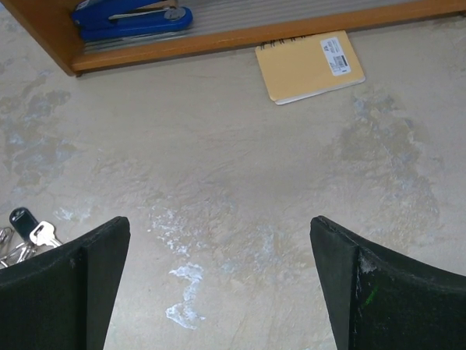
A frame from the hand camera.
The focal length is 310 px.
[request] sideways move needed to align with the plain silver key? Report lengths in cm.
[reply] For the plain silver key: 19.4 cm to the left.
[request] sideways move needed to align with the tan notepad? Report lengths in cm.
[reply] For the tan notepad: 10.3 cm to the right.
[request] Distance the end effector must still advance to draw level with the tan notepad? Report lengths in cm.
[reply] Roughly 24.4 cm ahead of the tips.
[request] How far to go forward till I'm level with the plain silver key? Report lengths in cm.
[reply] About 8.7 cm.
